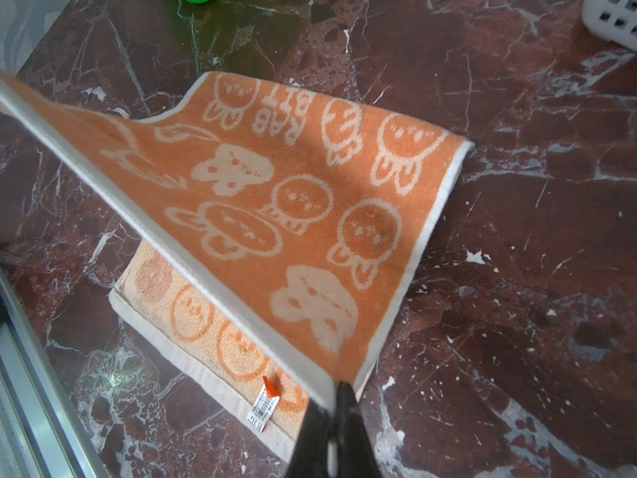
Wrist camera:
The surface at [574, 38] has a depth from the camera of 192 millimetres.
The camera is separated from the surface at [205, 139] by 240 millimetres.
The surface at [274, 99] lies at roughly 249 millimetres from the camera.
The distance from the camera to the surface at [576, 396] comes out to 148 millimetres.
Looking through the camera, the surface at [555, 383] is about 152 millimetres away.
